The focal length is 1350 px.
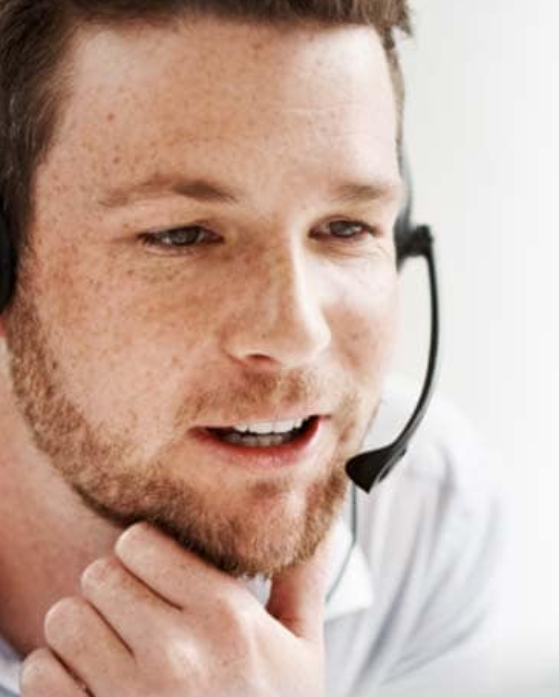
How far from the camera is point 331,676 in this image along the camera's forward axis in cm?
67

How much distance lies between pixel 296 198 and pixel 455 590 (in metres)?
0.29

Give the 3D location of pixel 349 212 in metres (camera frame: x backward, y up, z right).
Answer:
(-0.59, 0.06, 0.03)

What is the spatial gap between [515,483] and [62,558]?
27 centimetres

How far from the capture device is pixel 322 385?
1.97 feet

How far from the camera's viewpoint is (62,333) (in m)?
0.60

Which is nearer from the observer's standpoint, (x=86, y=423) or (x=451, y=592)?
(x=86, y=423)

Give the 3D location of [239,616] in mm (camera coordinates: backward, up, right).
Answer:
(-611, -123, -18)

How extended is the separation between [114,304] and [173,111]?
0.09 metres

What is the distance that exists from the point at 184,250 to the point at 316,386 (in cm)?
9

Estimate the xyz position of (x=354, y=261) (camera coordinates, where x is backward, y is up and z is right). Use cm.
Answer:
(-60, 4, 3)

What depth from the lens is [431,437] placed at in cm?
70

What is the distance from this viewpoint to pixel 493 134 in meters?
0.70

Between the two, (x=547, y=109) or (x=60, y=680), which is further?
(x=547, y=109)

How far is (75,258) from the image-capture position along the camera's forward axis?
1.92 ft

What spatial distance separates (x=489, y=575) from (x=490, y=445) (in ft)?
0.30

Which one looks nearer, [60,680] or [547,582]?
[60,680]

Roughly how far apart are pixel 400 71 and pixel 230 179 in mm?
107

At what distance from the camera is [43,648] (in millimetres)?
599

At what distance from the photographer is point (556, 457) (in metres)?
0.75

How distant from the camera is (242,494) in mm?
612
